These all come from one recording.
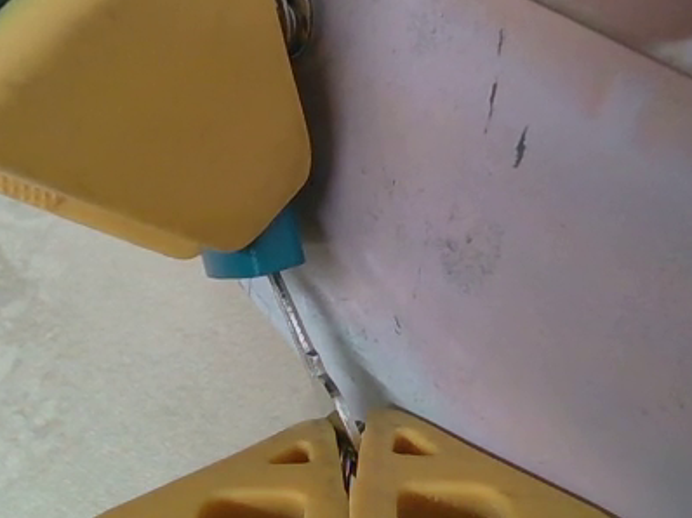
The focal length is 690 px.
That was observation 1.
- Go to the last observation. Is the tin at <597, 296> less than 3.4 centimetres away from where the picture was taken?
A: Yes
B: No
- B: No
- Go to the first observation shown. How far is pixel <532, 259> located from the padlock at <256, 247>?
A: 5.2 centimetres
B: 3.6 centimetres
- B: 3.6 centimetres
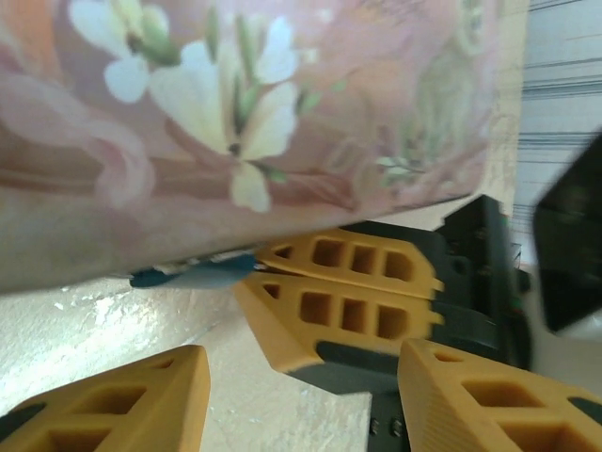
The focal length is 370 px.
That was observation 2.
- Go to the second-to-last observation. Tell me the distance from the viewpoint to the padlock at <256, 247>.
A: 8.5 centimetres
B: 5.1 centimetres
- A: 8.5 centimetres
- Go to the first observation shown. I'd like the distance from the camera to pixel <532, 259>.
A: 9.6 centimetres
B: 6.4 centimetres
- B: 6.4 centimetres
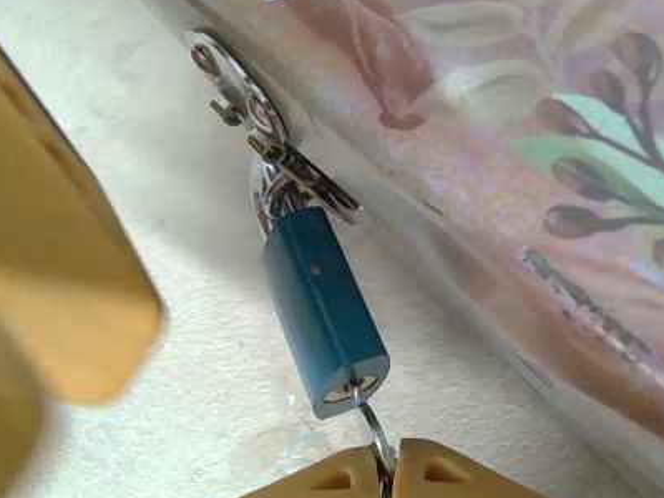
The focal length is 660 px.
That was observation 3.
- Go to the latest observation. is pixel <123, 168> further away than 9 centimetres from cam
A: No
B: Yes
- B: Yes
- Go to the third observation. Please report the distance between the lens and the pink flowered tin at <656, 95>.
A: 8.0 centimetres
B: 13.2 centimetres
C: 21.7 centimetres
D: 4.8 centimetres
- D: 4.8 centimetres
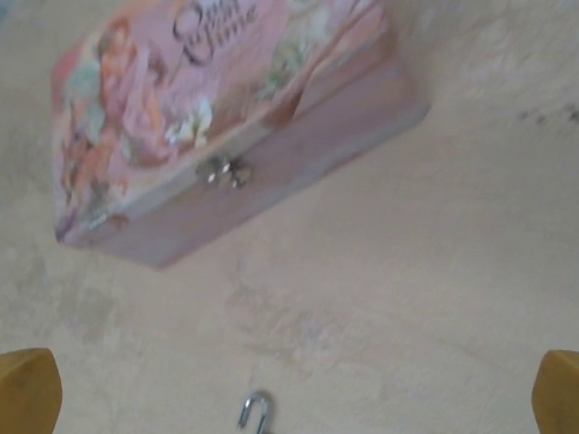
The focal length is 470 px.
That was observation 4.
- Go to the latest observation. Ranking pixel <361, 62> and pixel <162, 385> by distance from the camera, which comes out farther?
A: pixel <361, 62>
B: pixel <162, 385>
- B: pixel <162, 385>
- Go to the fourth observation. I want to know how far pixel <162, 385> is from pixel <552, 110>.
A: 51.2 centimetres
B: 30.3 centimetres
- B: 30.3 centimetres
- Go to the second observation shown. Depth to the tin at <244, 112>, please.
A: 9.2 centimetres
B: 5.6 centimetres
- B: 5.6 centimetres
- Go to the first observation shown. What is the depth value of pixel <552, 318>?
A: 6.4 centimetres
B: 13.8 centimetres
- A: 6.4 centimetres
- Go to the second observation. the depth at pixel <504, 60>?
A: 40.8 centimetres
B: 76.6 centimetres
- A: 40.8 centimetres
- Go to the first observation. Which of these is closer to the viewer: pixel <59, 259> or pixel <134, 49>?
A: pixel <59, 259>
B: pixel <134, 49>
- B: pixel <134, 49>
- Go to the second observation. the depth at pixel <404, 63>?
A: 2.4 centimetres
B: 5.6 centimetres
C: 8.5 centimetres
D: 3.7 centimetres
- C: 8.5 centimetres
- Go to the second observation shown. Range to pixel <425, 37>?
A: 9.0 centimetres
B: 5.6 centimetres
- A: 9.0 centimetres
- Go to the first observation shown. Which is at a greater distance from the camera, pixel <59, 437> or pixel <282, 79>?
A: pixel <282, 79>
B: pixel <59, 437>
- B: pixel <59, 437>
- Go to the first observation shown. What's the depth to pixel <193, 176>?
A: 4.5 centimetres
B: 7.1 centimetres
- B: 7.1 centimetres
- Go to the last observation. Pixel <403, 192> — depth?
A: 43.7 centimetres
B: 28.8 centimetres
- B: 28.8 centimetres
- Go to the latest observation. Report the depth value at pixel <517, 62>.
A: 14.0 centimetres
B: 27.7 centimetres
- B: 27.7 centimetres
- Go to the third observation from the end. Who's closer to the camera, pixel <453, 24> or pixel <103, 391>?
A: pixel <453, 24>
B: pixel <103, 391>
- B: pixel <103, 391>
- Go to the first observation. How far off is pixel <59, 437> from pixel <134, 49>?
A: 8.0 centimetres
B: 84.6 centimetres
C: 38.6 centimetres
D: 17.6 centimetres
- D: 17.6 centimetres
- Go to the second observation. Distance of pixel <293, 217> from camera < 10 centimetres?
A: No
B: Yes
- B: Yes
